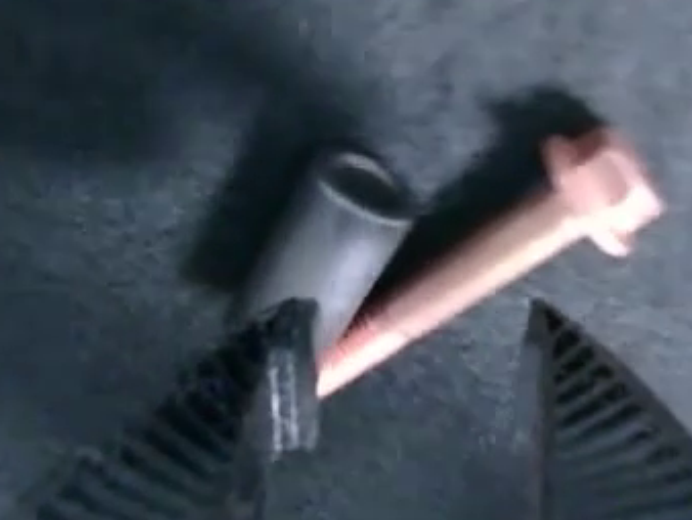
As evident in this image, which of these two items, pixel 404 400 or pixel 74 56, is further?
pixel 404 400

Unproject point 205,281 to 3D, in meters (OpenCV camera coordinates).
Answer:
(-0.026, 0.004, 0.170)

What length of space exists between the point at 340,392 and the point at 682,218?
74mm

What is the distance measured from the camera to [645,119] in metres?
0.15

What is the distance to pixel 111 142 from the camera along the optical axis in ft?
0.50

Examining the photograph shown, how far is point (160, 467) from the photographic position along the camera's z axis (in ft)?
0.33

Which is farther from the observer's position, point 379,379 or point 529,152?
point 379,379

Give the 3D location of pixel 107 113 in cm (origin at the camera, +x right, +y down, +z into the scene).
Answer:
(-3.8, -2.4, 14.9)

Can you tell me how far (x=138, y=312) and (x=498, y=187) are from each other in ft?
0.23

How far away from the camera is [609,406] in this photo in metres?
0.11

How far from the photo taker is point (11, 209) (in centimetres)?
15.9

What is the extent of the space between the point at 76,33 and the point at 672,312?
118 mm

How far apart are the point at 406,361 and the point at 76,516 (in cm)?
9.8

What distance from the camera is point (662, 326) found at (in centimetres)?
18.0

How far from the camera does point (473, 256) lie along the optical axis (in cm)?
15.9

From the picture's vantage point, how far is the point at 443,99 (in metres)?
0.15

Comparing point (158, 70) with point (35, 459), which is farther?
point (35, 459)

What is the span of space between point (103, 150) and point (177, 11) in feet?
0.09

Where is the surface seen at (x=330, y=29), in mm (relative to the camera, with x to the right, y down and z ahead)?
(-2, -35, 141)

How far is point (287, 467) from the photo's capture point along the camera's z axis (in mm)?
202

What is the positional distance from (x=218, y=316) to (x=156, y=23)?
0.06 meters
